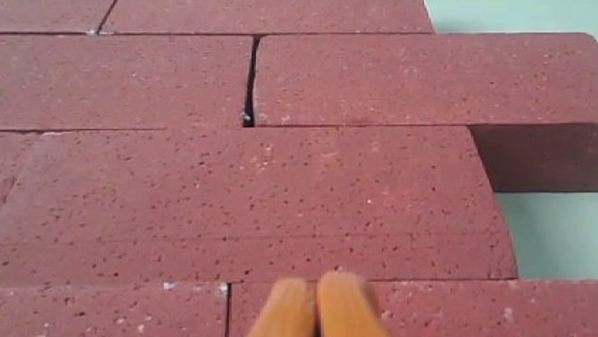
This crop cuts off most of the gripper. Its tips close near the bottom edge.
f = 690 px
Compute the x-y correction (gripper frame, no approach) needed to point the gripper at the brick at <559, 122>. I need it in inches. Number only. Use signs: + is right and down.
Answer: (+5.4, +2.2)
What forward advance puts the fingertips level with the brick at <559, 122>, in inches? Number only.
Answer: 10.7
